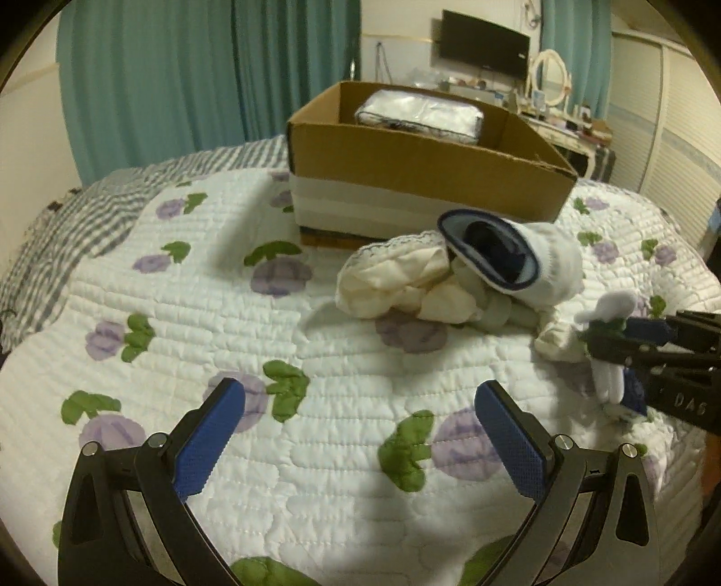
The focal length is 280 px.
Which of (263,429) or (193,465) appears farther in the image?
(263,429)

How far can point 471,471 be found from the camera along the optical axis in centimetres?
12.0

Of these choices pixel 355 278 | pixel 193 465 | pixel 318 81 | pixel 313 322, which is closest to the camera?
pixel 193 465

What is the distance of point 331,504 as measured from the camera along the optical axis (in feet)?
0.366

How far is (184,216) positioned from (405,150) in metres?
0.257

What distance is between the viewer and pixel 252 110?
159.3cm

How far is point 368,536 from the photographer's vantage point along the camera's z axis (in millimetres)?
98

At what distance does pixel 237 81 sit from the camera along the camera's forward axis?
138.4 cm

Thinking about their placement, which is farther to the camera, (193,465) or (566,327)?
(566,327)

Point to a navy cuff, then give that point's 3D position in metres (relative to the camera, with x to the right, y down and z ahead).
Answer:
[508, 265], at (0.073, -0.018, 0.120)

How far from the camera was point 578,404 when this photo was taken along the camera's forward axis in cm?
13.8

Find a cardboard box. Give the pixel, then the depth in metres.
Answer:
(423,171), 0.160 metres

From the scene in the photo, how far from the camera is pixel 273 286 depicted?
0.210m

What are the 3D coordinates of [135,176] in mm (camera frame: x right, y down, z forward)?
(-498, -283, 423)

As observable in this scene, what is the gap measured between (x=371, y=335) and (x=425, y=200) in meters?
0.098

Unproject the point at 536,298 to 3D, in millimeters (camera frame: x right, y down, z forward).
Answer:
(122, -3, 162)

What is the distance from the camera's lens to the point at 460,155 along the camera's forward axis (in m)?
0.147

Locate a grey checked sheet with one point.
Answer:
(68,226)

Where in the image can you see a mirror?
(549,76)

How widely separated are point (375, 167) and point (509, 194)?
95mm

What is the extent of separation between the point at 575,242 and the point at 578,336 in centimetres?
7.0
